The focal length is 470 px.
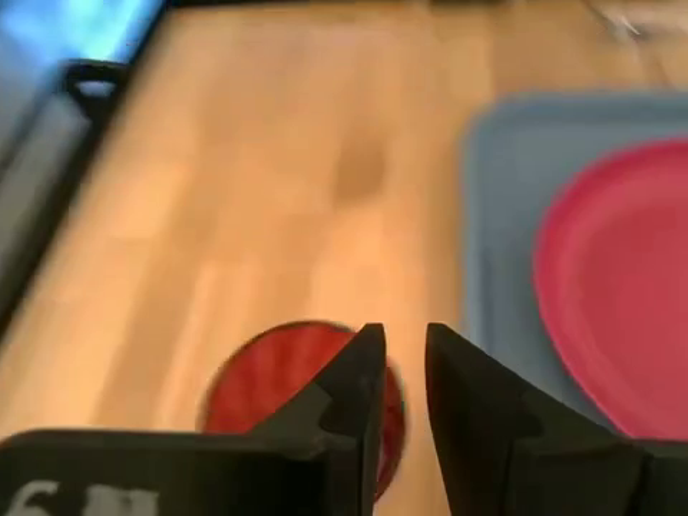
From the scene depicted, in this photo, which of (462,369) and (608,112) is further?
(608,112)

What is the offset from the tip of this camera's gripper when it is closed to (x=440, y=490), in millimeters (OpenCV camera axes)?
(45, 121, 168)

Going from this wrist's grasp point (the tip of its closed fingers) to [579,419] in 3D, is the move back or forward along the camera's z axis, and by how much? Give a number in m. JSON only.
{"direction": "back", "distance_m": 0.049}

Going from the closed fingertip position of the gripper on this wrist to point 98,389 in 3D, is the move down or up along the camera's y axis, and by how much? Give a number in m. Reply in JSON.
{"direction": "down", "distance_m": 0.077}

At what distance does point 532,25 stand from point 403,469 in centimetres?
46.5

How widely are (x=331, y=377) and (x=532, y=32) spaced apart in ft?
1.728

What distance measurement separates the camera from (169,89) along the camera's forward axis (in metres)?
0.526

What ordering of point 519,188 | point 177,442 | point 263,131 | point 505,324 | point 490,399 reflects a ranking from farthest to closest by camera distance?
point 263,131, point 519,188, point 505,324, point 490,399, point 177,442

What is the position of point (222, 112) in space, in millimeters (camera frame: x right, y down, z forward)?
(-127, -153, 492)

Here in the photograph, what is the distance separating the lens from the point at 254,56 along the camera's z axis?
0.535 metres

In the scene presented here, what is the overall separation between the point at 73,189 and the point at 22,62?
2.003 metres

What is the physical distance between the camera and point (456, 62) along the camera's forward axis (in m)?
0.478

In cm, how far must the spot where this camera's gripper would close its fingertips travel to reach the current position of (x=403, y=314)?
23.3

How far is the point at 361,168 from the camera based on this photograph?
422 mm

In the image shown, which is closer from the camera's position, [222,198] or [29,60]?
[222,198]

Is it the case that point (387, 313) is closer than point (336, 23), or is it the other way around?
point (387, 313)

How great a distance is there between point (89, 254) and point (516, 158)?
382 mm

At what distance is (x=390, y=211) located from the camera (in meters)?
0.391

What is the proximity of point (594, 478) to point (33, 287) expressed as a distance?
0.467 metres

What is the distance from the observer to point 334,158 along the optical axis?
43.3cm

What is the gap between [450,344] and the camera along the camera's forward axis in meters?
0.090

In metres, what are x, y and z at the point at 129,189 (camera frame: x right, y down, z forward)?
(-0.206, -0.065, 0.452)

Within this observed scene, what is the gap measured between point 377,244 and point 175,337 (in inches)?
6.80

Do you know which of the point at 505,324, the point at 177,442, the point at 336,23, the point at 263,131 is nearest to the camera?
the point at 177,442

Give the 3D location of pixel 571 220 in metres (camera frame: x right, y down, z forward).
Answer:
(0.163, -0.027, 0.326)

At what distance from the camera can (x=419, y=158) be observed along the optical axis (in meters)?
0.418

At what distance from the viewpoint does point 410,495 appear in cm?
27.8
